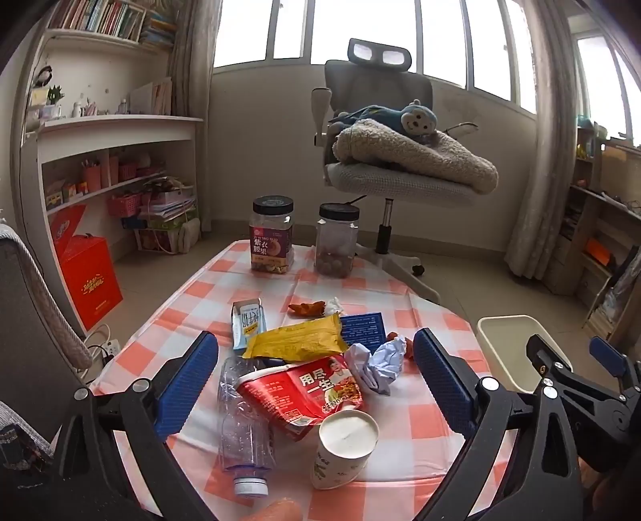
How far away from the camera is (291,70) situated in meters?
1.069

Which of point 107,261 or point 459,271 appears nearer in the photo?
point 107,261

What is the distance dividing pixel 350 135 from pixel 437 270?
94.0cm

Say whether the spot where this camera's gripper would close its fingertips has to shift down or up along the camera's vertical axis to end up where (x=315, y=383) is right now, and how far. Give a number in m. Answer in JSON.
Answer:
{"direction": "down", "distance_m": 0.101}

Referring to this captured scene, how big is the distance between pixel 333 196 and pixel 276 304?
103.4cm

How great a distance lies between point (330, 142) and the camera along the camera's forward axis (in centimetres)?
88.0

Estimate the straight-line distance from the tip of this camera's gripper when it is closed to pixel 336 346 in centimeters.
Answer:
16.8

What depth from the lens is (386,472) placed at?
19.4 centimetres

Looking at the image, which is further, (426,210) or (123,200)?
(426,210)

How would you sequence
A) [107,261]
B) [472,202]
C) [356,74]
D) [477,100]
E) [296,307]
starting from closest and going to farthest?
[296,307], [472,202], [107,261], [356,74], [477,100]

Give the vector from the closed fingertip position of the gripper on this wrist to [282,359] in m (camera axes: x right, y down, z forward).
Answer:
(-0.039, 0.078, 0.148)

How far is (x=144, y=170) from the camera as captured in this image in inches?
41.65

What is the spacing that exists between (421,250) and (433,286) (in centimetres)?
42.2

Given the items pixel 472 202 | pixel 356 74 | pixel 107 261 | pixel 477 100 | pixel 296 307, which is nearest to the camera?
pixel 296 307

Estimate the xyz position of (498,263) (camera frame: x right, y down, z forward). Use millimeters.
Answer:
(1273, -13, 1377)

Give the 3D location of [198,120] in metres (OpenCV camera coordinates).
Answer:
(-0.642, -0.797, 1.077)

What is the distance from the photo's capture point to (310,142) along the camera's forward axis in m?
1.249

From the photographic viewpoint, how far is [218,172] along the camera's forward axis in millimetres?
1353

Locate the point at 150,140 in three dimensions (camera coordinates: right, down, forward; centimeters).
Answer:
(-75.4, -57.1, 83.7)

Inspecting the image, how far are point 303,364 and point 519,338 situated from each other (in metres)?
0.565

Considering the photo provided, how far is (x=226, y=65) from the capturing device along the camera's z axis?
1.066m

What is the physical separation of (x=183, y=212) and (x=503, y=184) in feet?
6.337

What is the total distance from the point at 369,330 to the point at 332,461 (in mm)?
215

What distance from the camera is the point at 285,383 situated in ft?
0.805

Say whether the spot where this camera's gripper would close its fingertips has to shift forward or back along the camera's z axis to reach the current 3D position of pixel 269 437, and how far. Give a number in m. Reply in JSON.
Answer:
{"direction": "forward", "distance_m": 0.074}

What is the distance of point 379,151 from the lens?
591 mm

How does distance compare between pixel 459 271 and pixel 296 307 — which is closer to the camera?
pixel 296 307
